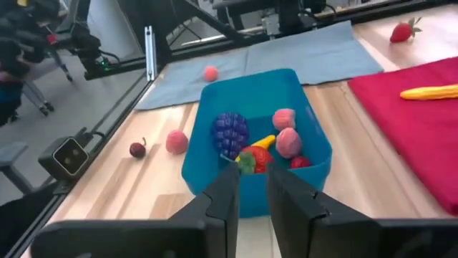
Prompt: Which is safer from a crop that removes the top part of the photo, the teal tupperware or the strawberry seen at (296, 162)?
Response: the strawberry

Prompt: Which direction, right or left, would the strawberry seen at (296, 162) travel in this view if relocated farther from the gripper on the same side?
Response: right

